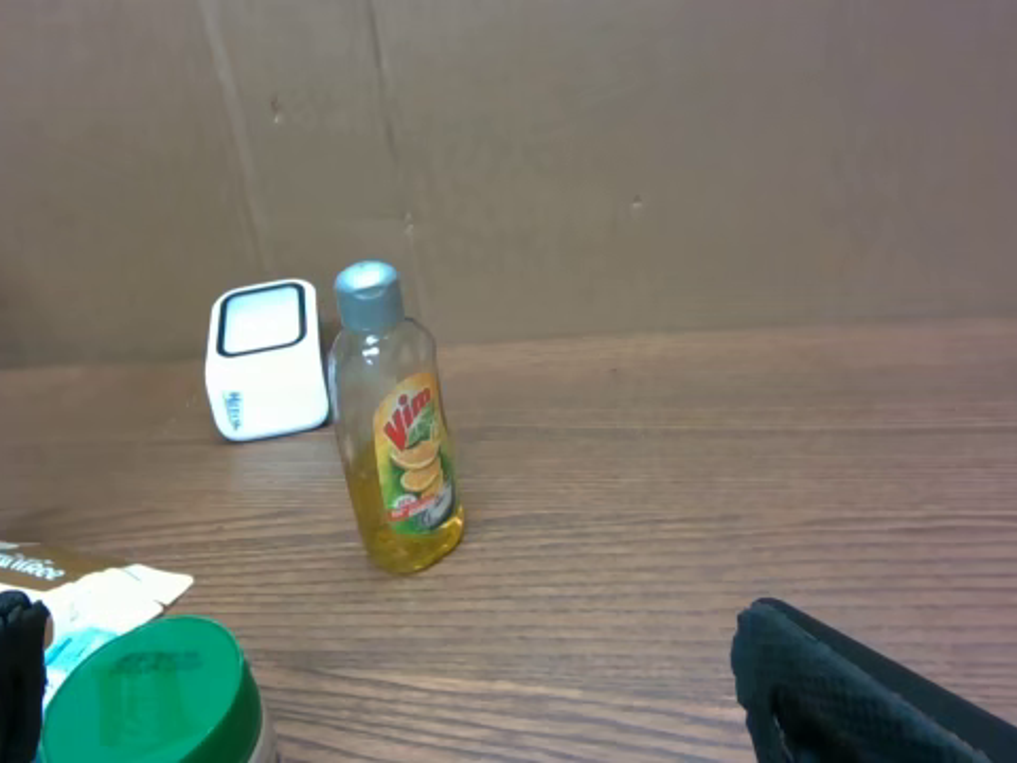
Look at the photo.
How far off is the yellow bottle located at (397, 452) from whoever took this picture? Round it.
~34 cm

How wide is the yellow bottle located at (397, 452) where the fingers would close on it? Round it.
~6 cm

